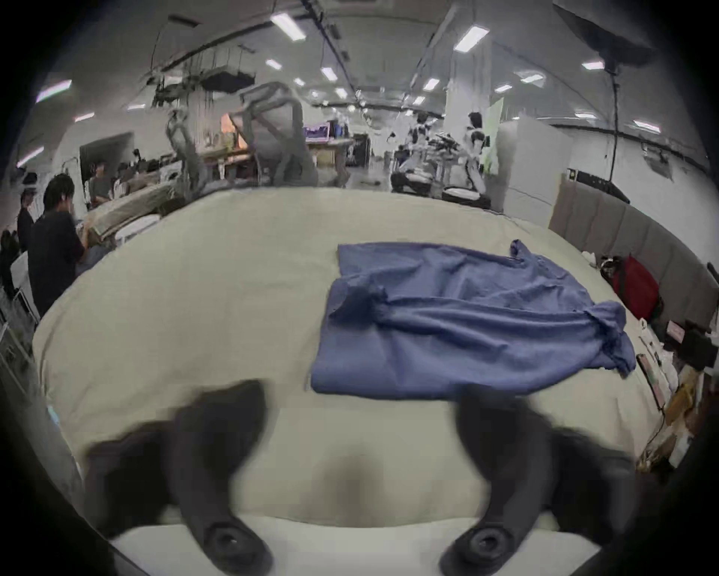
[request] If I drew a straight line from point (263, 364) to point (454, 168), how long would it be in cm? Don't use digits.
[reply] Four hundred three centimetres
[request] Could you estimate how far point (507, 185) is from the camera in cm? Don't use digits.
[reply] Two hundred thirty-nine centimetres
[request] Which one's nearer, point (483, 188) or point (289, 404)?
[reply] Point (289, 404)
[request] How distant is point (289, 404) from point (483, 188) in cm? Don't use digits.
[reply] Three hundred thirty-nine centimetres
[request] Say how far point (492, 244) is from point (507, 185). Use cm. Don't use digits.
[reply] Two hundred ninety-two centimetres
